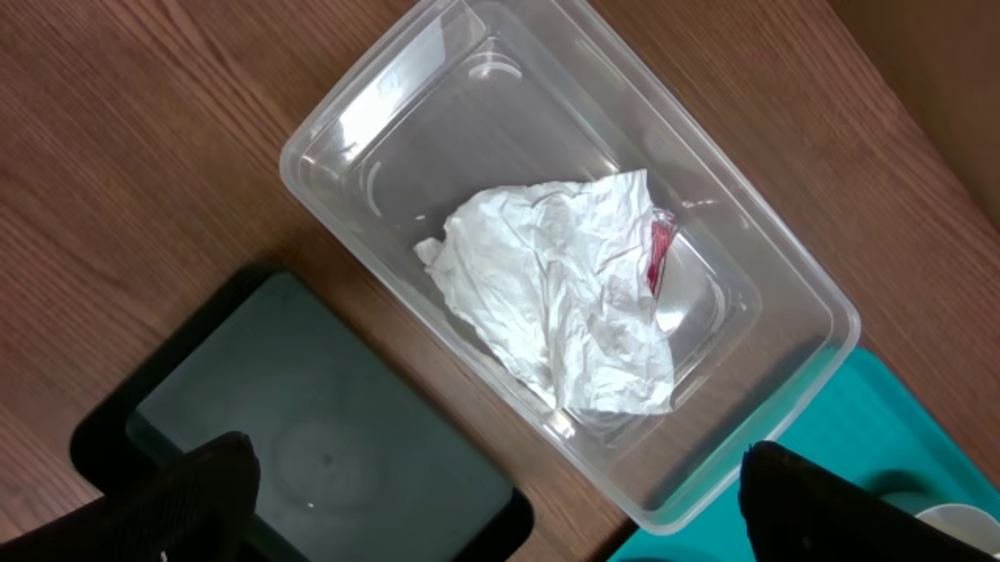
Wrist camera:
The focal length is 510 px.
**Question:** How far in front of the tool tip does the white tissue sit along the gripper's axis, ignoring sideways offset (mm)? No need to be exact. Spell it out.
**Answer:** two hundred thirty-eight millimetres

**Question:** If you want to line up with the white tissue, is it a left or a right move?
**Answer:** right

